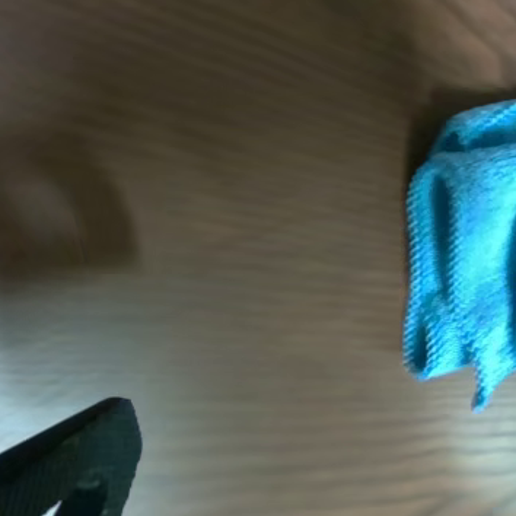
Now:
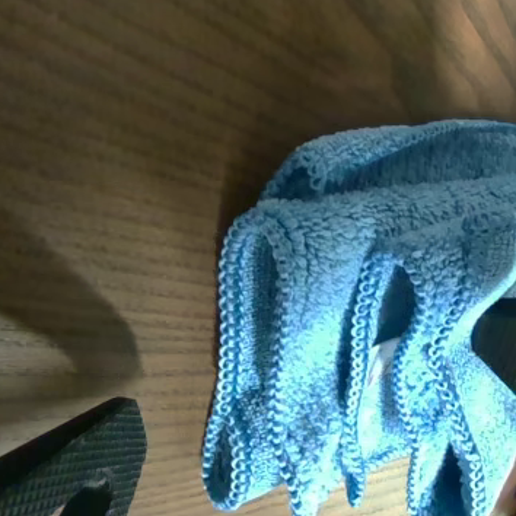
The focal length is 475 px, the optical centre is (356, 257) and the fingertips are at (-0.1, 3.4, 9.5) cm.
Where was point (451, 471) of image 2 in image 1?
out of view
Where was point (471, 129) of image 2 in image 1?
out of view
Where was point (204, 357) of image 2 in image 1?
[398, 274]
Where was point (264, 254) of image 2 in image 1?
[439, 191]
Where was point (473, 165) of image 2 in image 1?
out of view
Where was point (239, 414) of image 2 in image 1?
[427, 306]
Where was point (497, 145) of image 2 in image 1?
out of view
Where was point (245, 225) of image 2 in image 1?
[423, 171]
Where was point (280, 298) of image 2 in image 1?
[452, 220]
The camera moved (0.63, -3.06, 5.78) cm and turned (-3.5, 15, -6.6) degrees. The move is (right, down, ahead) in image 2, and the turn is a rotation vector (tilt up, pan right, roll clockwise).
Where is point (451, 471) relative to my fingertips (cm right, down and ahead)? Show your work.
Match in image 1: out of view, so can't triangulate
Depth ≈ 14.3 cm
Right of the camera = (x - centre x) · depth / focal length = (451 - 356) · 14.3 / 475 = 2.9 cm
Down from the camera = (y - centre y) · depth / focal length = (471 - 257) · 14.3 / 475 = 6.4 cm
Offset = (right, down, depth) - fingertips = (2.9, 6.4, 14.3) - (-0.1, 3.4, 9.5) = (3.0, 3.0, 4.8) cm
Would the fingertips close on that exact spot? no
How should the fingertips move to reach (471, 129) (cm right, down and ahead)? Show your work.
Match in image 1: out of view, so can't triangulate
Depth ≈ 14.2 cm
Right of the camera = (x - centre x) · depth / focal length = (471 - 356) · 14.2 / 475 = 3.4 cm
Down from the camera = (y - centre y) · depth / focal length = (129 - 257) · 14.2 / 475 = -3.8 cm
Offset = (right, down, depth) - fingertips = (3.4, -3.8, 14.2) - (-0.1, 3.4, 9.5) = (3.5, -7.2, 4.7) cm
Would the fingertips close on that exact spot? no
